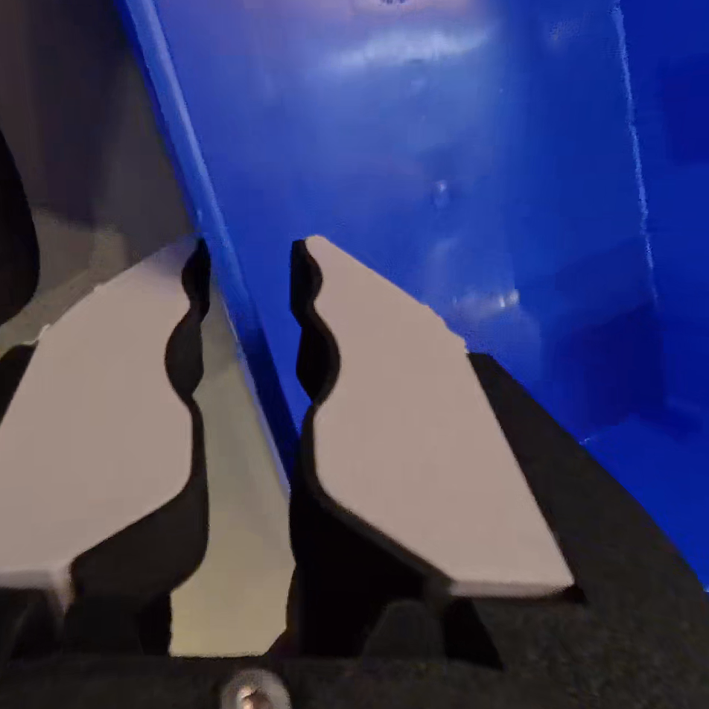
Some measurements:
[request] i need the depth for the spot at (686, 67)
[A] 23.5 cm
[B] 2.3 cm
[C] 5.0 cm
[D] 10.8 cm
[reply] A
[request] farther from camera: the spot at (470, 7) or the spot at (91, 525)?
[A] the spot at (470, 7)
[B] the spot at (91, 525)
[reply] A
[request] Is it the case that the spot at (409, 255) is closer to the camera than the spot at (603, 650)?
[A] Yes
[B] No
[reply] B
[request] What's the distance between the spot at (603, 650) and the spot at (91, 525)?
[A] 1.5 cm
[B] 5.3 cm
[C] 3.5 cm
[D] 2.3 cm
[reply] B
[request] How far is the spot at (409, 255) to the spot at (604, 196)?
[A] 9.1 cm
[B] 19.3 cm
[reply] A
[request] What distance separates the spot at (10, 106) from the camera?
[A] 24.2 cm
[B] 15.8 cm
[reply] B
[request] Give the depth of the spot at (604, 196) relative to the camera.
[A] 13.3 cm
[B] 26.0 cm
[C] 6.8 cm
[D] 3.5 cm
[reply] B
